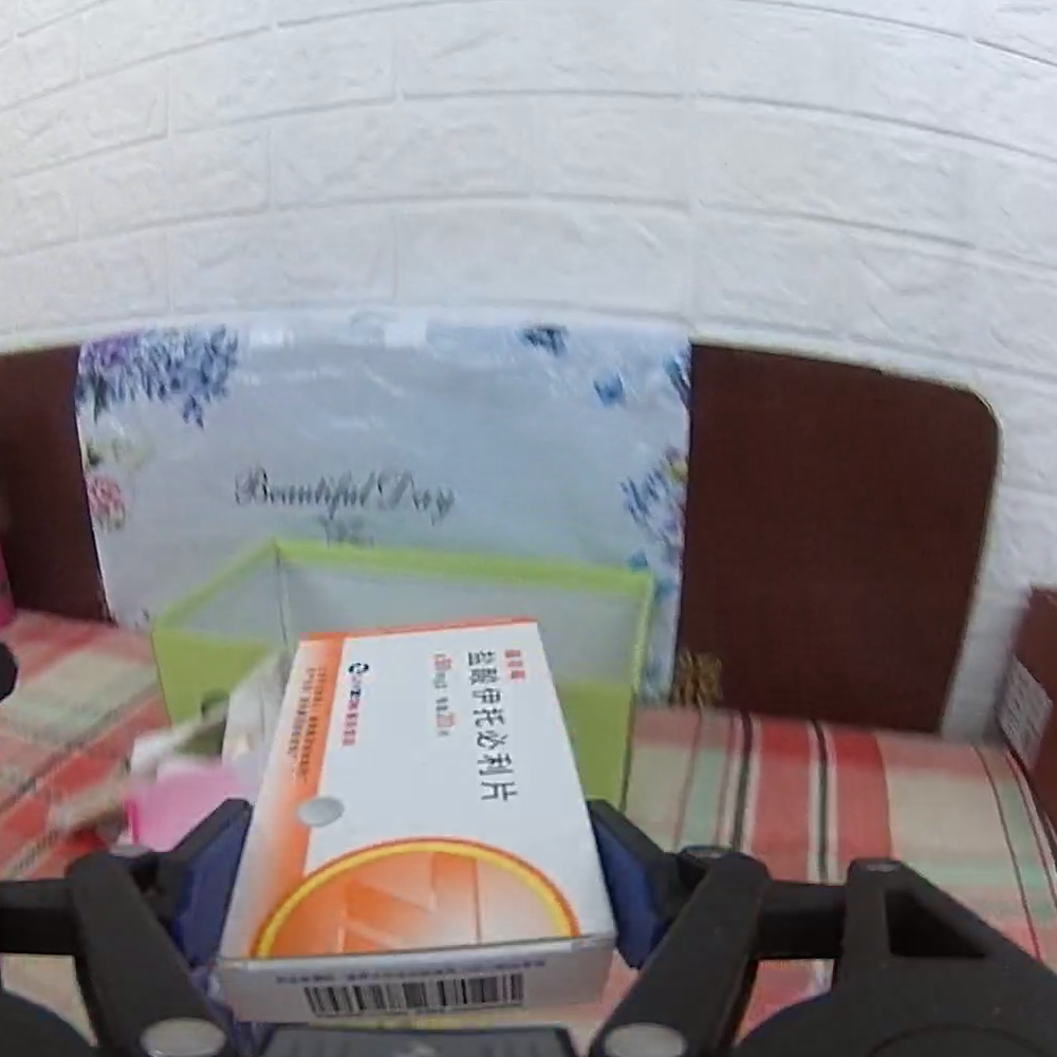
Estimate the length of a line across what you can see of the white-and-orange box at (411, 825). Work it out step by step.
True size ≈ 5.7 cm
Endpoints: (247, 840), (587, 810)
Size in pixels = √((587 - 247)² + (840 - 810)²) = 341 px
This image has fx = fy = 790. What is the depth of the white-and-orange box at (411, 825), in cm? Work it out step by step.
Depth = focal length × true size / size in pixels = 790 × 5.7 / 341 = 13.2 cm
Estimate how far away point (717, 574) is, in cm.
48.7
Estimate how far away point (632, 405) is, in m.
0.468
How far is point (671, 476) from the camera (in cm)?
47.6
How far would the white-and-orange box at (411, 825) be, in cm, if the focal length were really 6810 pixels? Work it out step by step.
Depth = focal length × true size / size in pixels = 6810 × 5.7 / 341 = 113.8 cm
